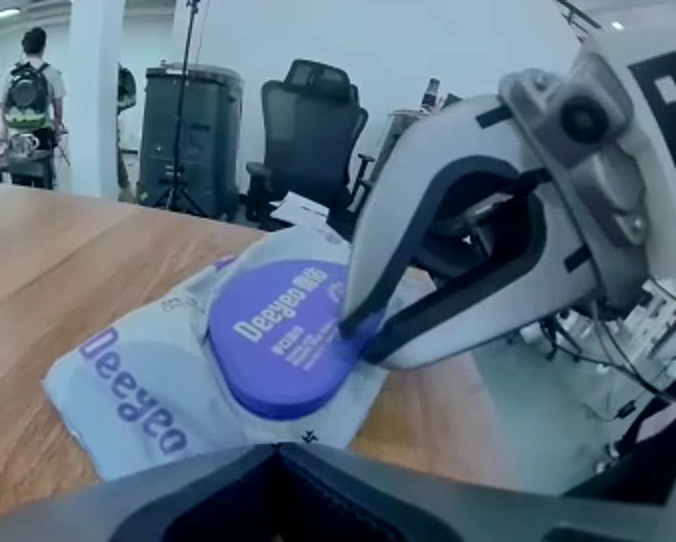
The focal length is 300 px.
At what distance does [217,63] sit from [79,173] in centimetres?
134.3

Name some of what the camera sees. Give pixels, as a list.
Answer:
- pack [155,401]
- lid [283,341]

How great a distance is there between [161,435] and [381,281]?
9.7 cm

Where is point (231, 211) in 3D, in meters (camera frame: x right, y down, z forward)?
(-0.787, -0.462, 2.146)

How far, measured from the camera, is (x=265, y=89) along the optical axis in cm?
140.1

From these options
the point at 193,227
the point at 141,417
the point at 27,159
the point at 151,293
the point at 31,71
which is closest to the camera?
the point at 141,417

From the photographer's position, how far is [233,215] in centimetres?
218.3

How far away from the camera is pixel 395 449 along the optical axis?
137 mm

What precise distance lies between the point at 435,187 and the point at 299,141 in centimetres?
160.9

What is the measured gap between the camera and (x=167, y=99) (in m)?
1.48

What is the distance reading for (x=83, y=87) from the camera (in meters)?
1.27

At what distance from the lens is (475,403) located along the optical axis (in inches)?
7.28

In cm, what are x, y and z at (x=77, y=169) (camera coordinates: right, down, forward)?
(-167.6, -72.2, 149.0)

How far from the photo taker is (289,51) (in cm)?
202.2

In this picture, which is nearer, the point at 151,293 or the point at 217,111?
the point at 151,293

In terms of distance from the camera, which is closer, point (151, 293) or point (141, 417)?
point (141, 417)

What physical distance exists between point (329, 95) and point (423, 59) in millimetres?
1201

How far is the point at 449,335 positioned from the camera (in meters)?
0.10
